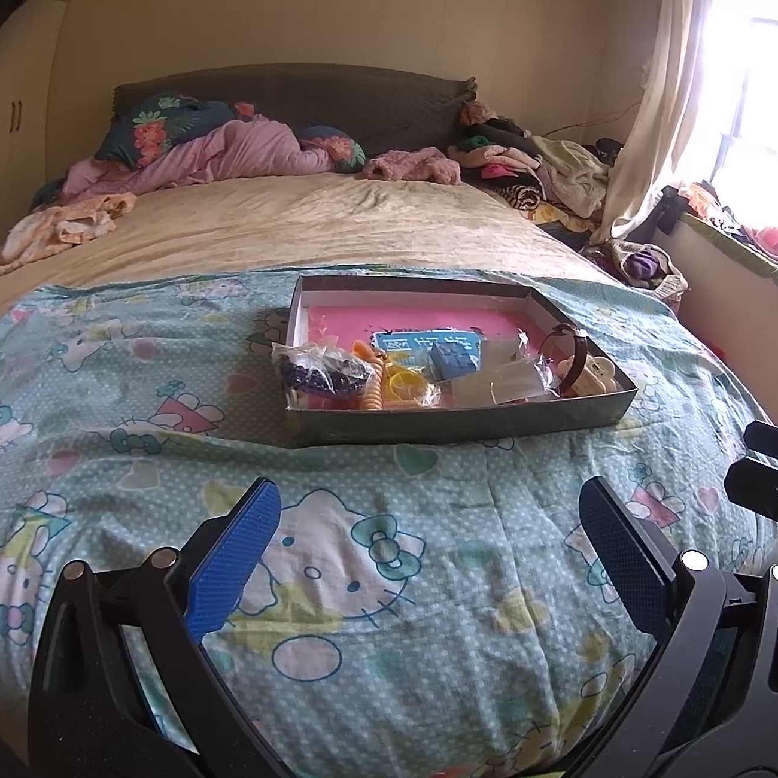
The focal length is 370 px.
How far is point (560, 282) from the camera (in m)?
0.599
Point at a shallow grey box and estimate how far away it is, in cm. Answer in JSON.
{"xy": [309, 425], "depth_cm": 22.4}
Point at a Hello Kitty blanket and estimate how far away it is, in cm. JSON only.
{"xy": [429, 617], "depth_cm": 16.9}
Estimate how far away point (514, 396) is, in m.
0.265
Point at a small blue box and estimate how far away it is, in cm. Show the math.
Position in the image: (452, 360)
Edges: (434, 364), (468, 353)
Span in pixels = sqrt((468 - 434)^2 + (364 - 353)^2) = 36 px
Physical span ≈ 3.2 cm
Depth = focal length * physical span / span in pixels = 370 * 3.2 / 36 = 32.9 cm
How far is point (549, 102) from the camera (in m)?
1.876
